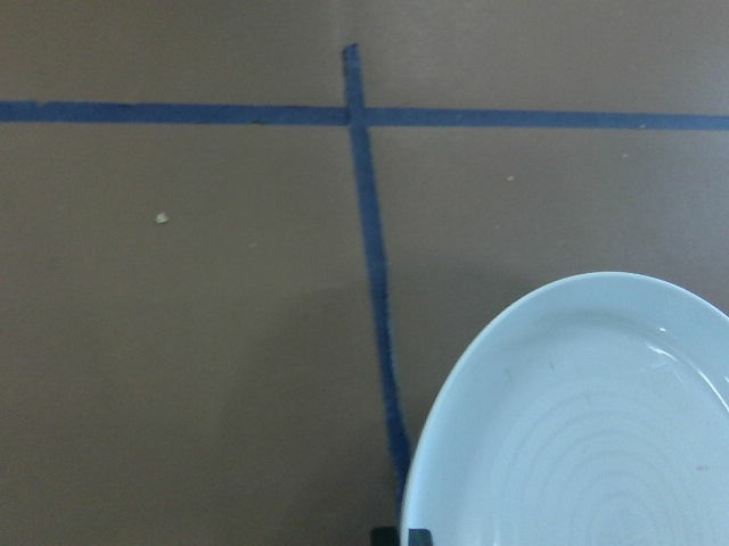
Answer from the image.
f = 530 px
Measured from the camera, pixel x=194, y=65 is 23.9cm away.
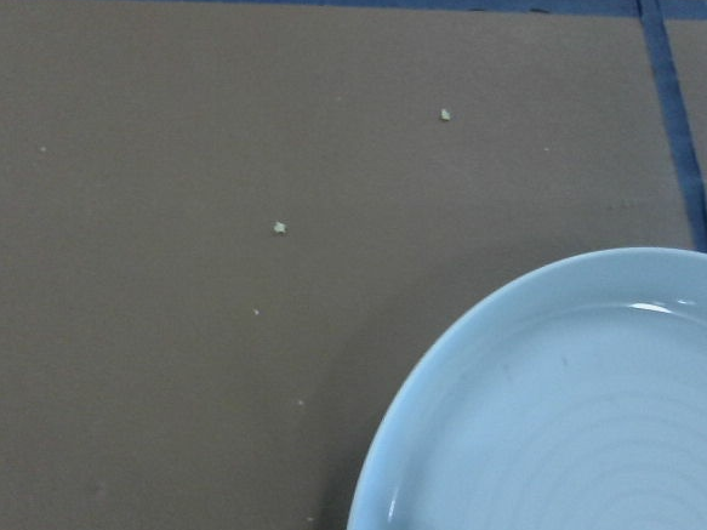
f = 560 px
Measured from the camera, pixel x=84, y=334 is 16.2cm away.
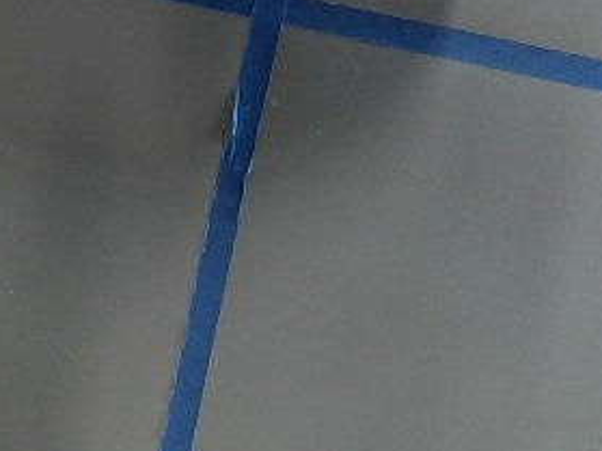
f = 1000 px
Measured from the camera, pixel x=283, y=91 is 33.3cm away.
